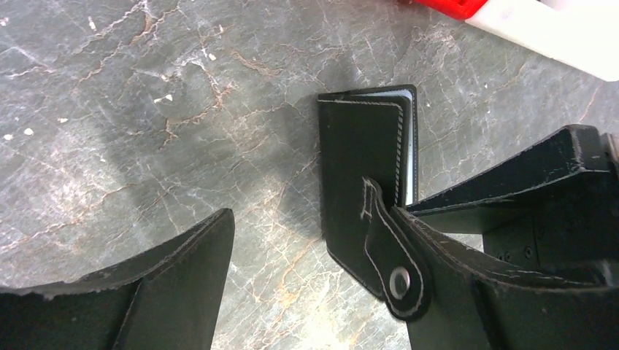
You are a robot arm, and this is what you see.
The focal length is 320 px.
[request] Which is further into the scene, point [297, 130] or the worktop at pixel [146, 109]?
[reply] Between the worktop at pixel [146, 109] and point [297, 130], the one that lies farther from the camera is point [297, 130].
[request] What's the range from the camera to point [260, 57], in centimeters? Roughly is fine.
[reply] The range from the camera to point [260, 57] is 18 centimeters.
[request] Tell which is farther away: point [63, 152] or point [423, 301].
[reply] Of point [63, 152] and point [423, 301], the one farther from the camera is point [63, 152].
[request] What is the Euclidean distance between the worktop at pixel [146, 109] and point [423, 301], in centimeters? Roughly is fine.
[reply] Straight-line distance, the worktop at pixel [146, 109] to point [423, 301]: 15 centimeters.
